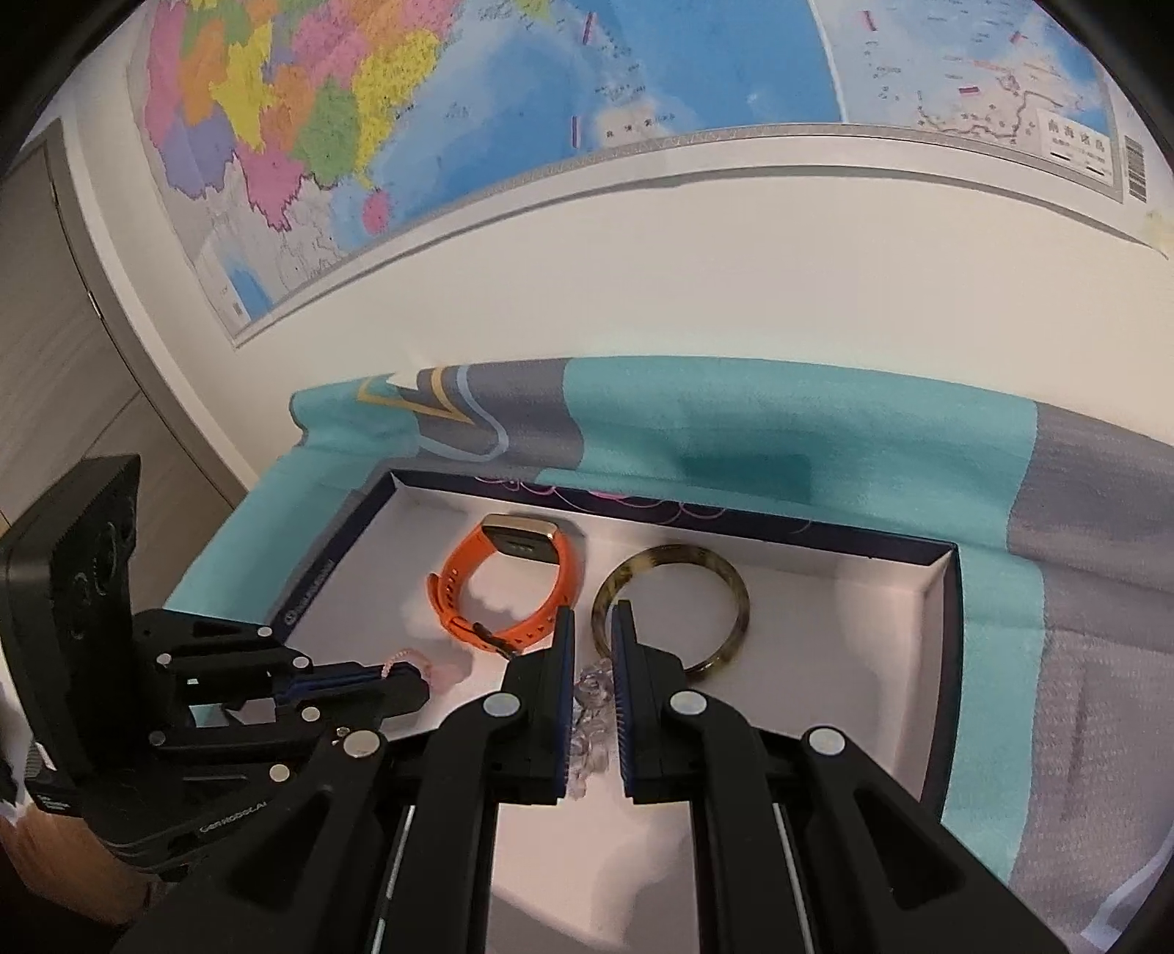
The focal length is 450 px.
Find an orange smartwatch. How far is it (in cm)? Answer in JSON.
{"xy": [527, 538], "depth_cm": 20.1}
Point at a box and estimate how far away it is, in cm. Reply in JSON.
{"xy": [853, 641], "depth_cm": 13.9}
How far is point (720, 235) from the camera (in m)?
0.17
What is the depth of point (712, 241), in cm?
17.1
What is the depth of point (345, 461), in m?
0.38
